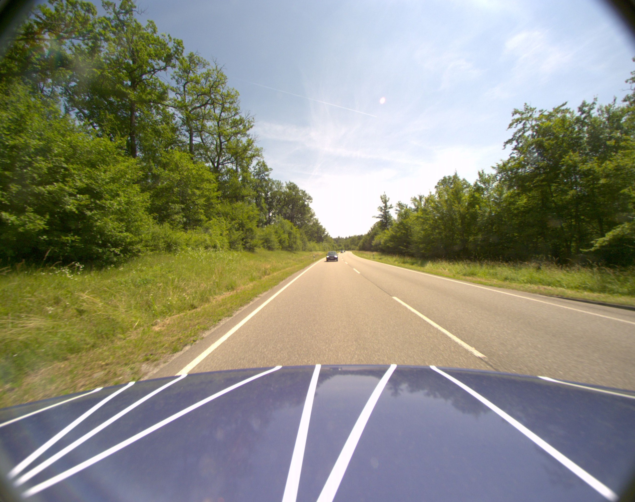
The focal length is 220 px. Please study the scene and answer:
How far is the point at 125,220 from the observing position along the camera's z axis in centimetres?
964

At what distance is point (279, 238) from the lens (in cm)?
4080

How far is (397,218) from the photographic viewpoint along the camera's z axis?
3883 cm

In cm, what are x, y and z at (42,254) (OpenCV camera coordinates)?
(-873, 4, 706)

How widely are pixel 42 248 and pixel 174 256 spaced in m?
6.91

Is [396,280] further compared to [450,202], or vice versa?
[450,202]

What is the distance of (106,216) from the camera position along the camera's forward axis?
8.02 meters

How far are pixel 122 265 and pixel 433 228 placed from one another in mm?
25984

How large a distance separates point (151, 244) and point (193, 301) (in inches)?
272

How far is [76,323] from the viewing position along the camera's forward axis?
16.8 feet

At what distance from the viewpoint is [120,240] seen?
8.47 metres

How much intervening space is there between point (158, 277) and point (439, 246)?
27052 mm

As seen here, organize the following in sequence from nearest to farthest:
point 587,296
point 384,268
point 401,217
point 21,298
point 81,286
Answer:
1. point 21,298
2. point 81,286
3. point 587,296
4. point 384,268
5. point 401,217

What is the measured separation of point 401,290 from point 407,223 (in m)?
29.5

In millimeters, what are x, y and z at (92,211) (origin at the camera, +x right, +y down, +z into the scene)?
(-8660, -1603, 8543)

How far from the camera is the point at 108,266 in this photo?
29.2ft

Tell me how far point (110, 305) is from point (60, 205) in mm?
3589

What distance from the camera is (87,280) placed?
711cm

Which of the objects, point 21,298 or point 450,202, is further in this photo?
point 450,202

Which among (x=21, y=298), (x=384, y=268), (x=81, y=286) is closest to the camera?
(x=21, y=298)

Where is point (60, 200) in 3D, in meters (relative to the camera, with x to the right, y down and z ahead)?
(-7.80, -1.59, 6.72)

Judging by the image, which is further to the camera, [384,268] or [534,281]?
[384,268]

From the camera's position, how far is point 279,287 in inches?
415
